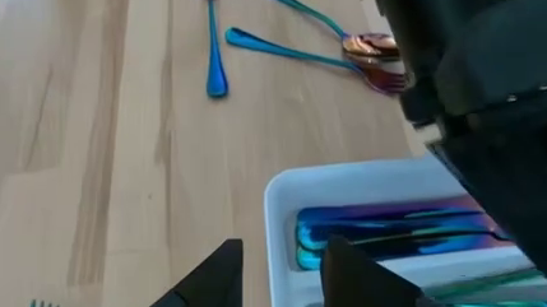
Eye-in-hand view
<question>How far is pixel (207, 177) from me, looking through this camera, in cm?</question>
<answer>~32.0 centimetres</answer>
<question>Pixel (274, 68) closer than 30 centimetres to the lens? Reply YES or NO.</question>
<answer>NO</answer>
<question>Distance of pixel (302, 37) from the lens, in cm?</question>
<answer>~39.8 centimetres</answer>
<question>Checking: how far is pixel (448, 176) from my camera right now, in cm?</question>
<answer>~27.2 centimetres</answer>
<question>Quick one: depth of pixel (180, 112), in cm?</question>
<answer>~35.6 centimetres</answer>
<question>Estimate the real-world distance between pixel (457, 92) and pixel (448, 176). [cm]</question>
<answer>~17.9 centimetres</answer>
